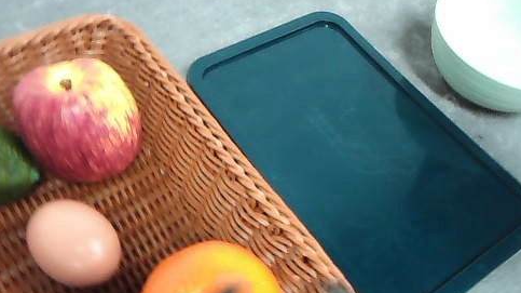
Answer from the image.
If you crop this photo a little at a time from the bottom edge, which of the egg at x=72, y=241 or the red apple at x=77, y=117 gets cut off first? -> the egg
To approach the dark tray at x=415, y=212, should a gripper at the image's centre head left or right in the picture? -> right
